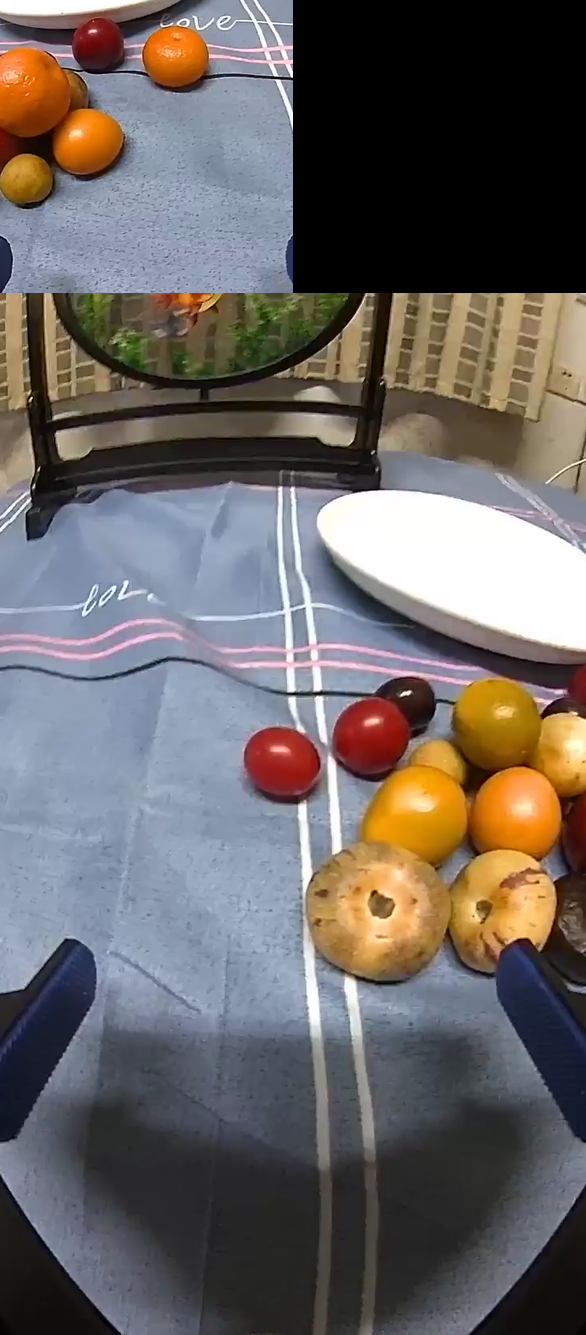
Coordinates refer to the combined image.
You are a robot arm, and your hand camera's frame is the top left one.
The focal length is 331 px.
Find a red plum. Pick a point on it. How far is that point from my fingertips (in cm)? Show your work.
Where the fingertips would meet: at (153, 232), depth ≈ 12.9 cm
Red plum: at (98, 44), depth ≈ 22.6 cm
Forward = object depth - fingertip depth = 22.6 - 12.9 = 9.7 cm
Right of the fingertips ≈ -3.8 cm
Down from the fingertips ≈ -10.6 cm
Total distance = sqrt(forward^2 + right^2 + down^2) = sqrt(9.7^2 + (-3.8)^2 + (-10.6)^2) = 14.9 cm
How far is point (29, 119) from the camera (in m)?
0.149
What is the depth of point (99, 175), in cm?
18.0
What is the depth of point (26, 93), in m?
0.143
